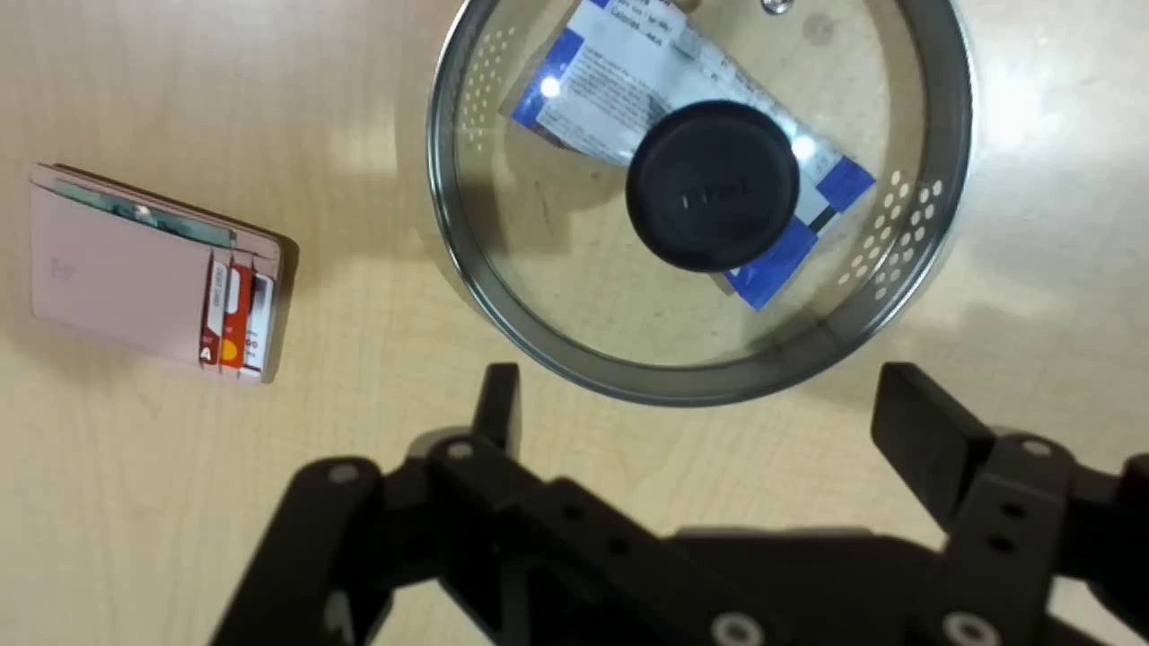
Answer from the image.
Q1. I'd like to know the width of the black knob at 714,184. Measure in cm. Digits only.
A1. 5.3

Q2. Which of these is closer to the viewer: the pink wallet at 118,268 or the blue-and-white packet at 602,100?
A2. blue-and-white packet

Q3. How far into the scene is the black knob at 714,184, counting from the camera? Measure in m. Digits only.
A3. 0.203

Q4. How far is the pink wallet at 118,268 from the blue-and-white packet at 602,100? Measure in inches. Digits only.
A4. 9.0

